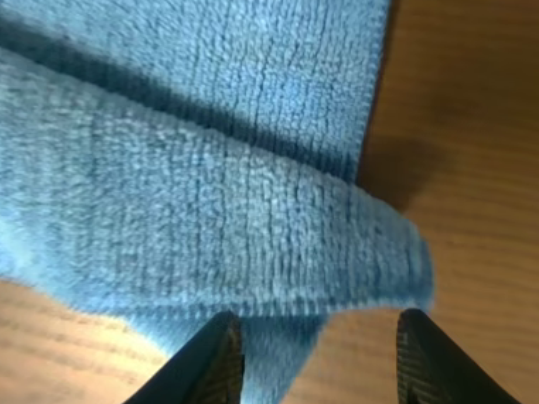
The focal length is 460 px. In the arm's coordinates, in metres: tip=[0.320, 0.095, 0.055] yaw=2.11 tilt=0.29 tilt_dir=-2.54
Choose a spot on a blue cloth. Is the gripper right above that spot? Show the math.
Blue cloth: at (153, 33)
Going straight down, the gripper lands at: (317, 278)
Offset right in the image ≈ -0.053 m
Offset up in the image ≈ 0.074 m
Image right, in the arm's axes = (cos(yaw), sin(yaw)) = (cos(2.11), sin(2.11)) = (-0.513, 0.858)
Image up, in the arm's axes = (-sin(yaw), cos(yaw)) = (-0.858, -0.513)
Move = offset right · image right + offset up · image up = -0.053 · (-0.513, 0.858) + 0.074 · (-0.858, -0.513) = (-0.036, -0.083) m
New position = tip + move = (0.320, 0.095) + (-0.036, -0.083) = (0.284, 0.012) m
Distance to move = √((-0.036)² + (-0.083)²) = 0.090 m
Lined up (within 0.02 m)? 0.090 ≥ 0.02, so no
